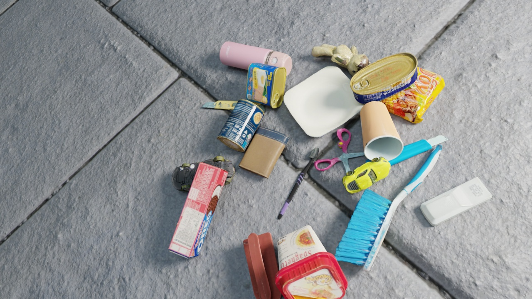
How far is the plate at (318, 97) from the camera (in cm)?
91.9
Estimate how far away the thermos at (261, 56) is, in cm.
102.5
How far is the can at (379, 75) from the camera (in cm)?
84.5
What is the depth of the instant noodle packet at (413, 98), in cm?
86.0
